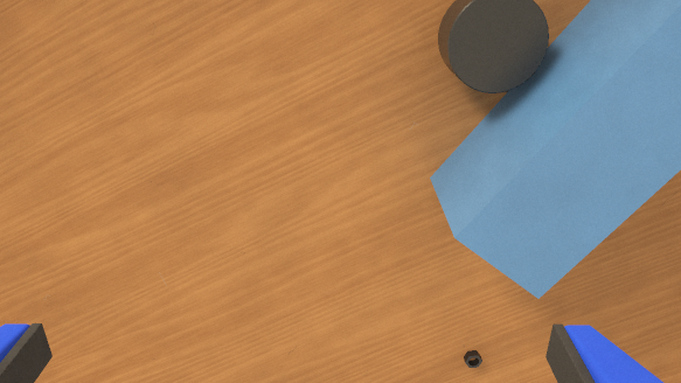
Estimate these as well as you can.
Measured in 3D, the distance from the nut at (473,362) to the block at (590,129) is 0.187 meters.
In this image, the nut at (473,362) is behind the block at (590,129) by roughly 0.130 meters.
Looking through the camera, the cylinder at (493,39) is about 0.226 meters away.
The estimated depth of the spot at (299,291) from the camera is 0.312 meters.
